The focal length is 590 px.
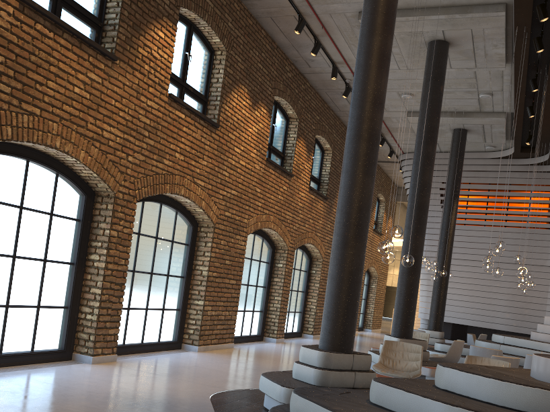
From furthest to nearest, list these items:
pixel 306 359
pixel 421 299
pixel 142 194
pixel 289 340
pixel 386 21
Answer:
pixel 421 299
pixel 289 340
pixel 142 194
pixel 386 21
pixel 306 359

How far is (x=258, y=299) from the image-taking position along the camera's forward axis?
13.3 m

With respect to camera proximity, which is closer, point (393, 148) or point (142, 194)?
point (142, 194)

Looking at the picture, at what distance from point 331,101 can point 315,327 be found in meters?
6.08

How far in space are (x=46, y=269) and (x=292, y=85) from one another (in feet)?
25.3

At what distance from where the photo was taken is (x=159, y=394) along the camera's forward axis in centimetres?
611

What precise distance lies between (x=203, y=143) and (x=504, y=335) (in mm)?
7602

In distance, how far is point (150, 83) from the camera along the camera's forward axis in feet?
27.3

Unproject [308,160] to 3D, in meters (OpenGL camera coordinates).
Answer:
(0.81, 1.10, -14.69)

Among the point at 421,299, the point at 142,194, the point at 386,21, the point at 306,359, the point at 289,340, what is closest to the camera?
the point at 306,359

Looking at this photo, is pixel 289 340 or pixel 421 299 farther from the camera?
pixel 421 299

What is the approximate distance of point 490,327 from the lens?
1743 centimetres

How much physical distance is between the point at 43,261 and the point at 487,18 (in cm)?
774

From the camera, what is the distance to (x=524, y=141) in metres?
16.5

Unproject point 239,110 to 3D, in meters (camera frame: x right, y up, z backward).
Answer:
(-0.66, 1.71, -10.97)

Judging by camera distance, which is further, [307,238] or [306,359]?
[307,238]

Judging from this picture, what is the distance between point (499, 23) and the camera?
33.1 feet

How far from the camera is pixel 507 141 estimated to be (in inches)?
667

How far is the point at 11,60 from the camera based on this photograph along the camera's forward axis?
6.09 metres

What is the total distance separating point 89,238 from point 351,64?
7375mm

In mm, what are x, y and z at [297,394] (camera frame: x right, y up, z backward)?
(168, -1392, -4263)

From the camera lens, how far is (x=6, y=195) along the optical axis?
21.4 feet

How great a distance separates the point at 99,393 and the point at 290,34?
8197 millimetres
